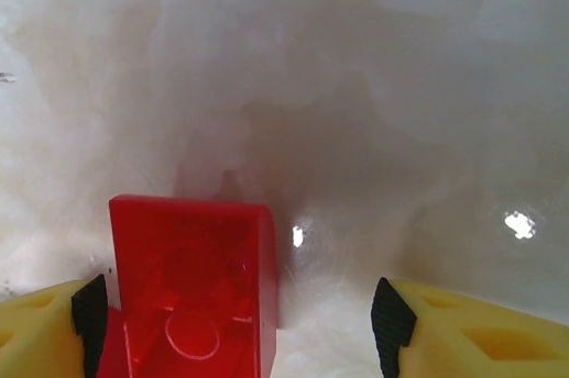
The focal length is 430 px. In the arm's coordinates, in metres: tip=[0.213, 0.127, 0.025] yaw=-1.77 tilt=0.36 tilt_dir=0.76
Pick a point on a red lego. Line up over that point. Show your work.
Red lego: at (192, 299)
Spot straight below the gripper: (238, 301)
Gap right in the picture ≈ -0.010 m
Gap up in the picture ≈ -0.001 m
Picture right, in the arm's axes = (cos(yaw), sin(yaw)) = (cos(-1.77), sin(-1.77)) = (-0.198, -0.980)
Picture up, in the arm's axes = (-sin(yaw), cos(yaw)) = (0.980, -0.198)
Move = gap right × picture right + gap up × picture up = -0.010 × (-0.198, -0.980) + (-0.001) × (0.980, -0.198) = (0.001, 0.010) m
Goal = tip + move = (0.213, 0.127) + (0.001, 0.010) = (0.214, 0.137) m
Distance to move = √(0.001² + 0.010²) = 0.010 m
Lined up to begin with (within 0.02 m)? 0.010 < 0.02, so yes
